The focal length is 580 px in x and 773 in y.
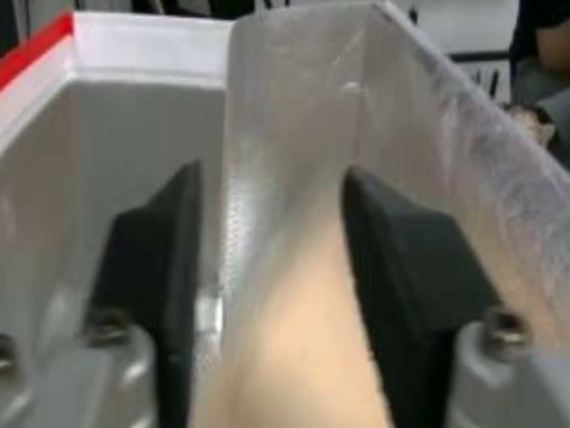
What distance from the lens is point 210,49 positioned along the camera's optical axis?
0.338 m

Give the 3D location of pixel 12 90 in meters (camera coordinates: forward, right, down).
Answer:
(0.272, -0.135, -0.046)

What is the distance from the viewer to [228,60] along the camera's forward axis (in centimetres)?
34.1

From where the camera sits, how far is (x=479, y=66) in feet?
9.573

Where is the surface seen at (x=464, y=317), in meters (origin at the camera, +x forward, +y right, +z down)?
(0.091, 0.027, 0.012)

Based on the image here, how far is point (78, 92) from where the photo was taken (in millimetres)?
321

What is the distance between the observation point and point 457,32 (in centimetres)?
294.7

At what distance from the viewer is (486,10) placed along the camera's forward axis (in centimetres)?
291.8

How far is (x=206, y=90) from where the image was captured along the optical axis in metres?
0.335

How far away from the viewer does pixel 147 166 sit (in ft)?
1.137

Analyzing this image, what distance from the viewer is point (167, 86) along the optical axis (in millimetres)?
332
